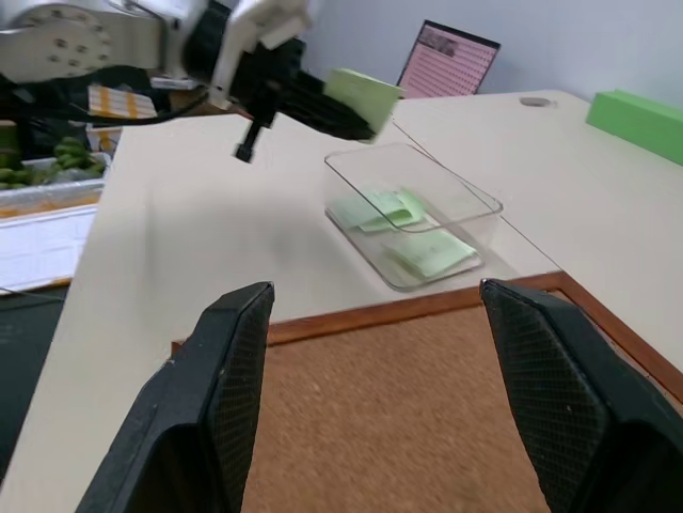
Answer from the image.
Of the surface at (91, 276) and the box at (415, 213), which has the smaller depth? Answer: The surface at (91, 276).
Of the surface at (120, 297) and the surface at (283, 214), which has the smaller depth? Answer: The surface at (120, 297).
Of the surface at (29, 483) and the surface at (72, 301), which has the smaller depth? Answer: The surface at (29, 483).
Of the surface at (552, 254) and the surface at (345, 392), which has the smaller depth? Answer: The surface at (345, 392).
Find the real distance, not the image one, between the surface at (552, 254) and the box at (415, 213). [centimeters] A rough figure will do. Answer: 12 centimeters.
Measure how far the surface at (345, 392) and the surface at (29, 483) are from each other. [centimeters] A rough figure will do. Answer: 16 centimeters.
